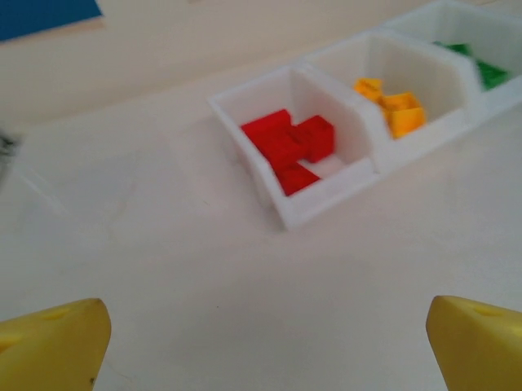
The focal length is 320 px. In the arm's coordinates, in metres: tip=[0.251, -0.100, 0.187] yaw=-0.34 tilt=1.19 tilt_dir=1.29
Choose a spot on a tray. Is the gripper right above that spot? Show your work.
Tray: pixel (322, 203)
Going straight down, the gripper lands: below the image
Gap right in the image ≈ 0.033 m
Gap up in the image ≈ 0.154 m
Image right, in the arm's axes = (cos(yaw), sin(yaw)) = (cos(-0.34), sin(-0.34)) = (0.943, -0.333)
Image up, in the arm's axes = (-sin(yaw), cos(yaw)) = (0.333, 0.943)
Move = gap right * image right + gap up * image up = 0.033 * (0.943, -0.333) + 0.154 * (0.333, 0.943) = (0.082, 0.134) m
Target = tip + move = (0.251, -0.100) + (0.082, 0.134) = (0.333, 0.034) m
Length of the move = sqrt(0.082^2 + 0.134^2) = 0.157 m
Lined up (within 0.02 m)? 0.157 >= 0.02, so no
